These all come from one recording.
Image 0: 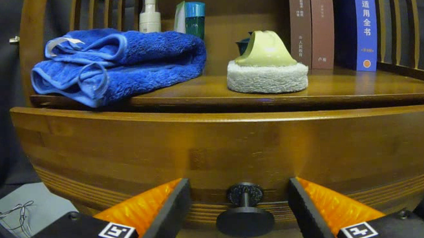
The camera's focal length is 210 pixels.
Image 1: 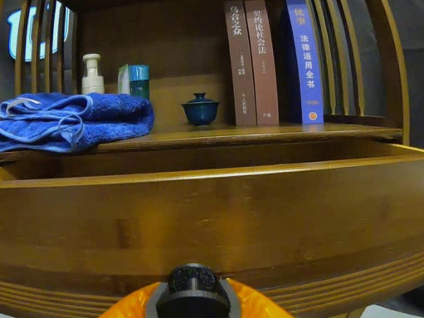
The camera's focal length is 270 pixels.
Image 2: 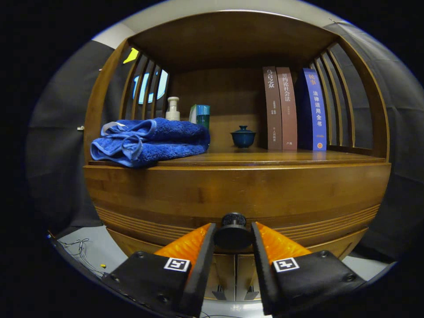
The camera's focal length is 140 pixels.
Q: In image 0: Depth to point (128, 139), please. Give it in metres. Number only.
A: 0.140
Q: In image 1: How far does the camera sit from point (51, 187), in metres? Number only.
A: 0.123
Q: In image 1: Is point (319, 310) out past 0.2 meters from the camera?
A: no
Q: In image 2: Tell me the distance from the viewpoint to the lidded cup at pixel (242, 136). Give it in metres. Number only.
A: 0.371
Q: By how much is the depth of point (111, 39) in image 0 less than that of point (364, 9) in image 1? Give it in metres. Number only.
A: 0.586
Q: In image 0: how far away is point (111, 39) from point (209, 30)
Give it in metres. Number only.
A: 0.335
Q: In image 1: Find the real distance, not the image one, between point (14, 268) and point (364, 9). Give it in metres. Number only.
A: 1.197
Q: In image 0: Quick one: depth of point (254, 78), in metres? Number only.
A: 0.159
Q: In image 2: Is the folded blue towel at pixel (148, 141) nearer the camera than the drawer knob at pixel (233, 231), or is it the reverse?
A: drawer knob
